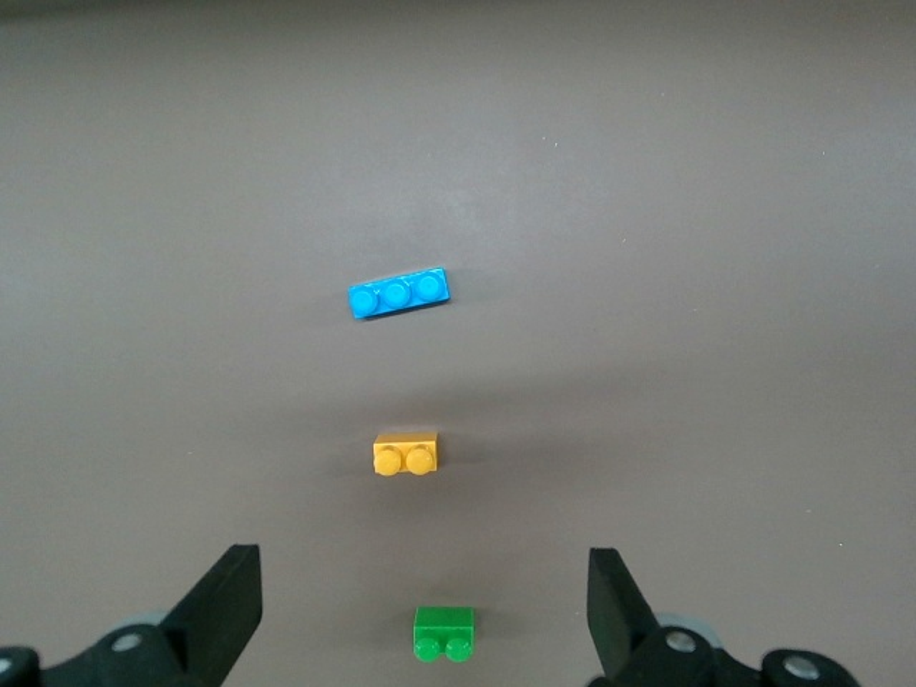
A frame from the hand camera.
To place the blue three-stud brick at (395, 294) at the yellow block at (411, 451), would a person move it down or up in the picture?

down

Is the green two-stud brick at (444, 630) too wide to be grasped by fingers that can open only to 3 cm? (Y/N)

Y

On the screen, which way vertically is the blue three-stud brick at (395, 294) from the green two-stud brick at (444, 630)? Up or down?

up

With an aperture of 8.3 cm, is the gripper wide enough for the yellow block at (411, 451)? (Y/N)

Y

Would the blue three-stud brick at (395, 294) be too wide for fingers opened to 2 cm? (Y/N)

Y

